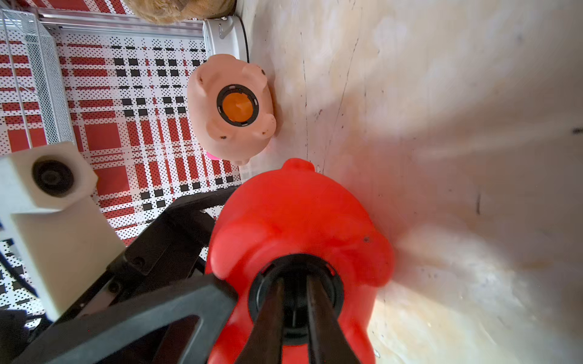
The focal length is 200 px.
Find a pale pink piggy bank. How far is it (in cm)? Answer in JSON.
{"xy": [229, 96], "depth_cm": 22.4}
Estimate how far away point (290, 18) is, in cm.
18.8
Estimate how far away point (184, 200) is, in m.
0.176
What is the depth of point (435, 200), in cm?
9.7
